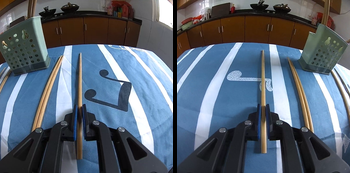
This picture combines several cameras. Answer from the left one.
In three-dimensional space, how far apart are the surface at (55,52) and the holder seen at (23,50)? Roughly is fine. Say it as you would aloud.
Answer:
fourteen centimetres
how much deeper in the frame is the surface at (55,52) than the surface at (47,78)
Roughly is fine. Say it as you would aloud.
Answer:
nine centimetres
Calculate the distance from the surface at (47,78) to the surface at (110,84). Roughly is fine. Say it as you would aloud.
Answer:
fifteen centimetres
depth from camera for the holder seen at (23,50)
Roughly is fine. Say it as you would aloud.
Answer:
fifteen centimetres
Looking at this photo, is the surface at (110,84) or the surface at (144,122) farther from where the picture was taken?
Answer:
the surface at (110,84)
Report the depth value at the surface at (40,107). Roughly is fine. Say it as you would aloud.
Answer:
thirteen centimetres
